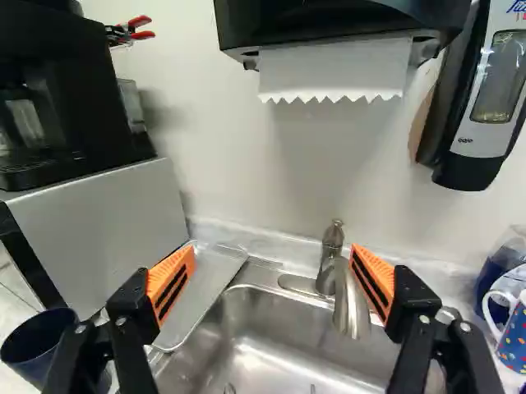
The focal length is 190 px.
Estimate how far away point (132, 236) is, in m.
0.465
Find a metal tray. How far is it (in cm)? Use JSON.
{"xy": [201, 300], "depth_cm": 46.9}
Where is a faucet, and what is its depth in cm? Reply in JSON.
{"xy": [349, 304], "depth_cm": 25.6}
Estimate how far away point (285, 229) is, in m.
0.585
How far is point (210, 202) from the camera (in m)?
0.642
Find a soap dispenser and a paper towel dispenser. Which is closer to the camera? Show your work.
Soap dispenser: pixel (485, 98), depth ≈ 26.6 cm
Paper towel dispenser: pixel (337, 24), depth ≈ 20.2 cm
Compare the depths: 20.2 < 26.6
Closer to the camera: paper towel dispenser
